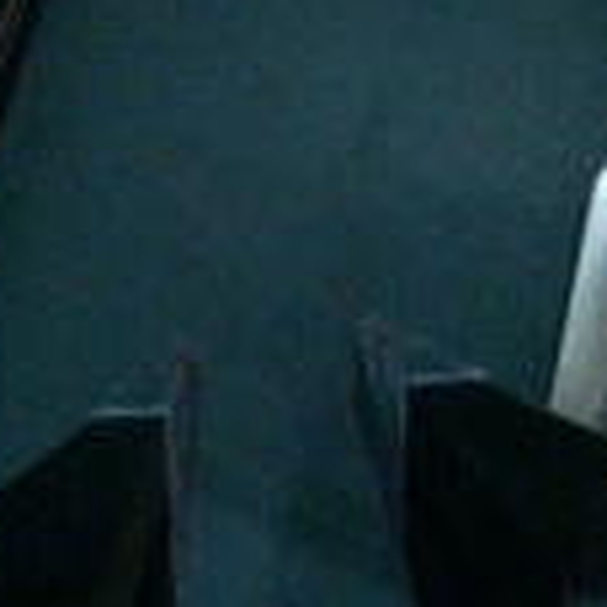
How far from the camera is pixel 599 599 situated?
0.247ft

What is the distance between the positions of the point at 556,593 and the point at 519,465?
0.02 m

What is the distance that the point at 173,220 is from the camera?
260mm

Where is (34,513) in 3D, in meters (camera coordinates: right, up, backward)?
(-0.029, -0.017, -0.090)

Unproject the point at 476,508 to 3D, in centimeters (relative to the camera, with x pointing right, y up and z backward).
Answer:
(1.9, -1.7, -9.6)

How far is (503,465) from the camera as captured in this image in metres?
0.10

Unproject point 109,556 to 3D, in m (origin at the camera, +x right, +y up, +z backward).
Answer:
(-0.019, -0.019, -0.083)

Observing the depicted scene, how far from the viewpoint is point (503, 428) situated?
10.4 centimetres

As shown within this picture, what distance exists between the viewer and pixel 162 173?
0.26m

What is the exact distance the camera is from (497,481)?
92 mm

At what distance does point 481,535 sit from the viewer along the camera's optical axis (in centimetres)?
9.5

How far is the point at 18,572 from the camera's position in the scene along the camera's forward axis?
3.14 inches

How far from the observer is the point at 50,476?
0.10m
